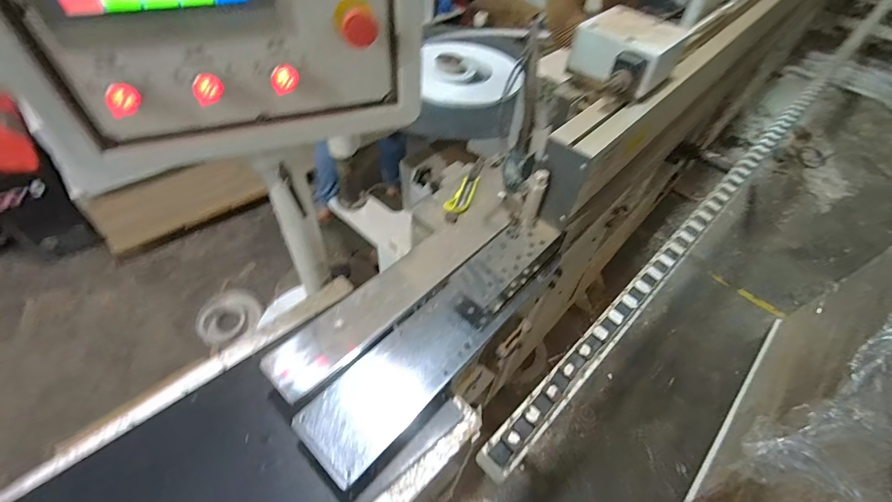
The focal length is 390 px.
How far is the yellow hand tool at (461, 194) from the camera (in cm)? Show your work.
Opposite edges: (484, 163), (445, 217)
Actual size across the view ≈ 14.8 cm
Size in pixels = sqrt((484 - 445)^2 + (217 - 163)^2) = 67 px
Depth = focal length * actual size / size in pixels = 390 * 14.8 / 67 = 86.1 cm
